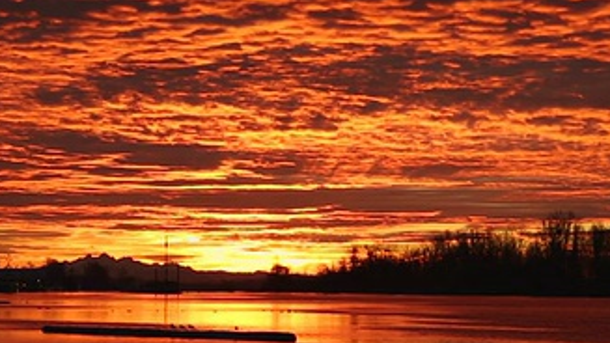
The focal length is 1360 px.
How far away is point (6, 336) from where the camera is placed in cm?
7402

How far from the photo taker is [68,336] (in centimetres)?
7433

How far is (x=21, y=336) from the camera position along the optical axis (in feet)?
244

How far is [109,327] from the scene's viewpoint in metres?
78.1
